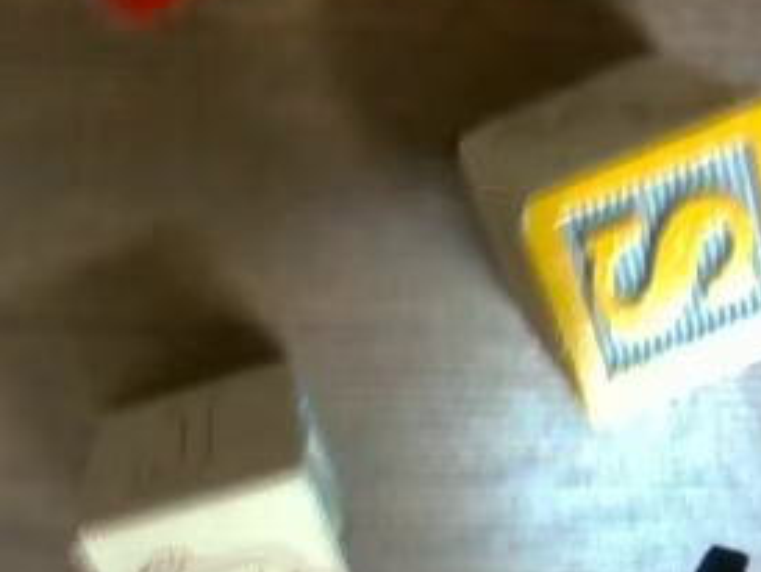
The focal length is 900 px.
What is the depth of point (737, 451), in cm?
15.4
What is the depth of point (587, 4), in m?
0.118
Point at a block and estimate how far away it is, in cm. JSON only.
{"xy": [637, 176], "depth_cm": 9.7}
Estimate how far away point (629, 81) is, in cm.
11.5
